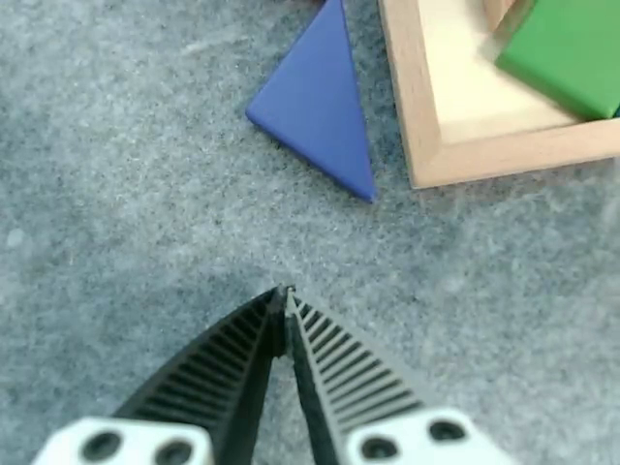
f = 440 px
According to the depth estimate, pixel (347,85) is 13 cm from the camera.
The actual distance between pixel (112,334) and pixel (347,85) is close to 10 cm.
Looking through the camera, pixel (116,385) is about 14 cm away.
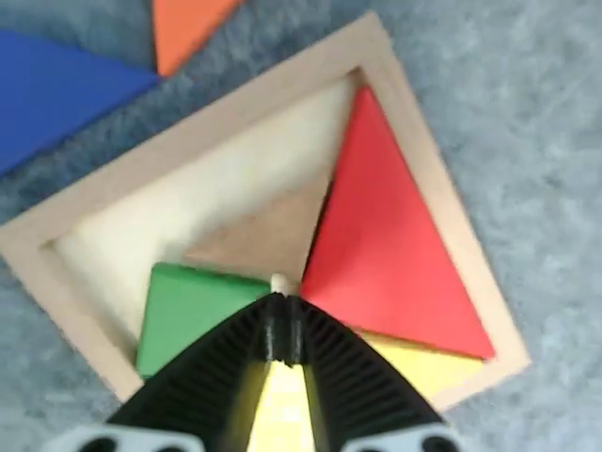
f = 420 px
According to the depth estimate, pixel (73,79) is 11 cm from the camera.
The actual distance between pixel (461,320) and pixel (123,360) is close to 11 cm.
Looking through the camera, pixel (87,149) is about 12 cm away.
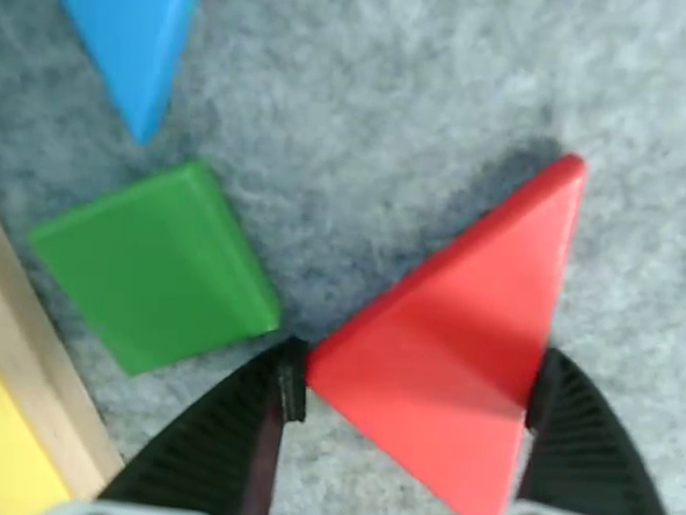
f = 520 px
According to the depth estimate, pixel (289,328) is 11 cm from the camera.
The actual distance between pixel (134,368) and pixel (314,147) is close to 6 cm.
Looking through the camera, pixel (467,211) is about 10 cm away.
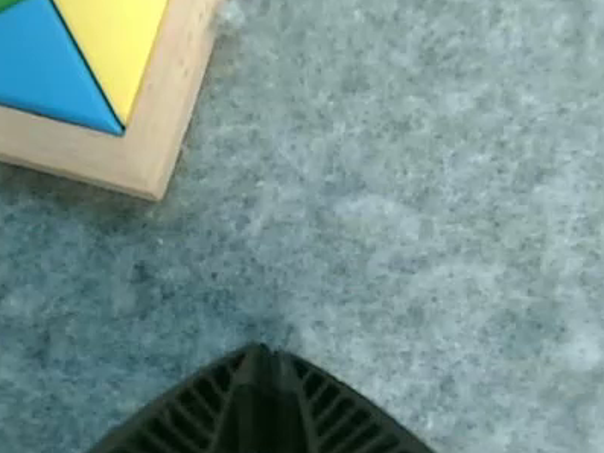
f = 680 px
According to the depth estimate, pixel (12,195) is 14 cm from the camera.
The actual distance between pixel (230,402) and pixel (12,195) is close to 6 cm.
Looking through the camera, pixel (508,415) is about 13 cm away.
